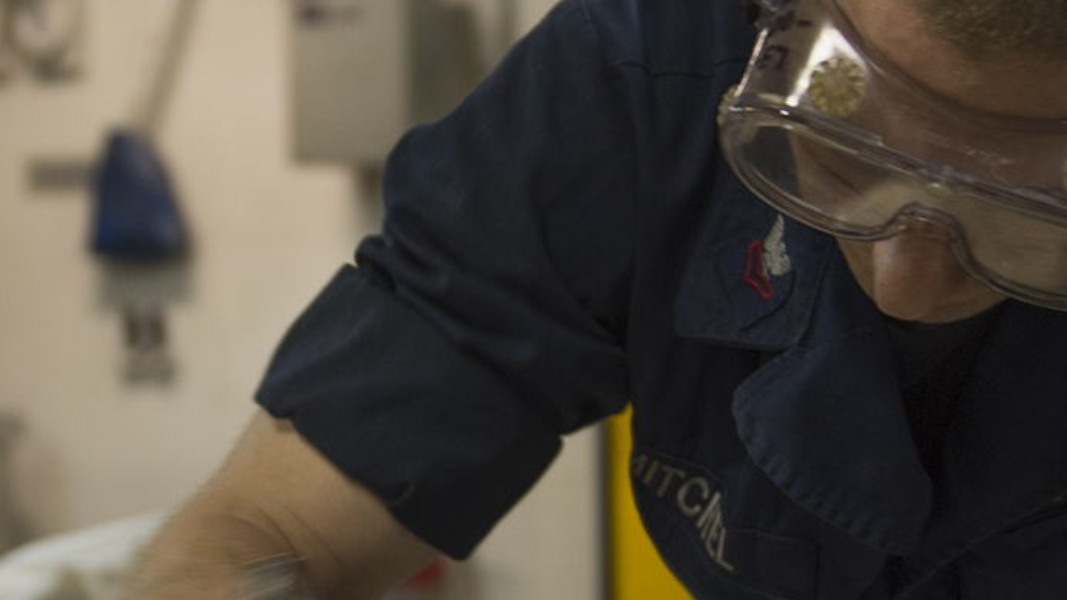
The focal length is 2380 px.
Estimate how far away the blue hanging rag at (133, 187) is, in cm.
512.9
